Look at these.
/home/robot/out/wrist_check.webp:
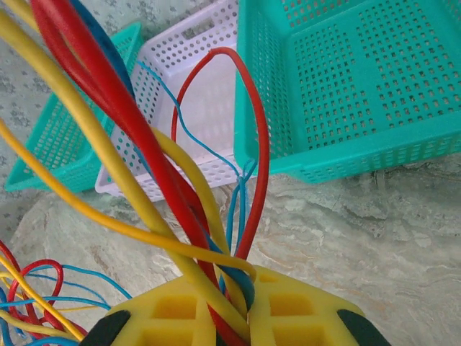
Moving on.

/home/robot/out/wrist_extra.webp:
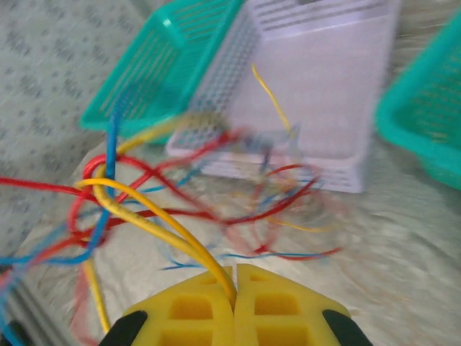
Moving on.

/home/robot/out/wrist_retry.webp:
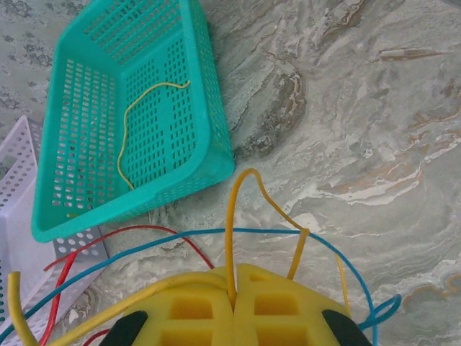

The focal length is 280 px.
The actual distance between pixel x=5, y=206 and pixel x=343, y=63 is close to 69.0 centimetres.
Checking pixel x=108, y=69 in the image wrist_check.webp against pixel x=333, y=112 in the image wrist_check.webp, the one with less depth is pixel x=108, y=69 in the image wrist_check.webp.
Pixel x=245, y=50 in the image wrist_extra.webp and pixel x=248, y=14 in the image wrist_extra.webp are 6.4 centimetres apart.
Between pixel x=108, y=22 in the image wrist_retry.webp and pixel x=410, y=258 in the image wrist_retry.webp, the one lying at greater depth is pixel x=108, y=22 in the image wrist_retry.webp.
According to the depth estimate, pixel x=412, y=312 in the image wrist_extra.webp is 24.0 centimetres from the camera.
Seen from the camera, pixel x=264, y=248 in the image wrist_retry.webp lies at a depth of 28.1 centimetres.
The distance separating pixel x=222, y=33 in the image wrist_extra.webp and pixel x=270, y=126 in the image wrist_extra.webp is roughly 17.2 centimetres.
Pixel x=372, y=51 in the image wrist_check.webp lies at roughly 36.6 centimetres from the camera.
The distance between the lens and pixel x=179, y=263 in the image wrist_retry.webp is 33.0 centimetres.
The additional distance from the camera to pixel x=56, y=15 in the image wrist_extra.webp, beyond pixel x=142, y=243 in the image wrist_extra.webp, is 19.4 centimetres.
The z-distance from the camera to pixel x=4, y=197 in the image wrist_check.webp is 67.8 centimetres.
